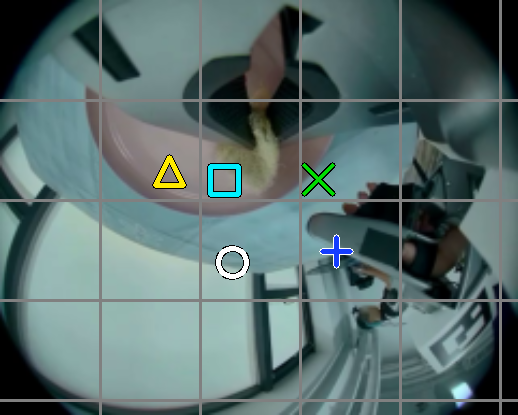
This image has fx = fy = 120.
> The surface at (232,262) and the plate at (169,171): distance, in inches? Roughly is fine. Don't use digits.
Eighteen inches.
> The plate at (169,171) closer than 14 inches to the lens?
Yes.
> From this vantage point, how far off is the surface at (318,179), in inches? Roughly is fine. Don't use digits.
Seven inches.
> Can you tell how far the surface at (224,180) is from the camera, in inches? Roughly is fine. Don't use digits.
Six inches.
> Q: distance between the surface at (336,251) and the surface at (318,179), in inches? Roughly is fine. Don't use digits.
Eighteen inches.
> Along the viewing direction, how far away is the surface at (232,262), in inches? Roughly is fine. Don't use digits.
Twenty inches.
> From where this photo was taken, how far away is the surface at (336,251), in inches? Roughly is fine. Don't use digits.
Nineteen inches.
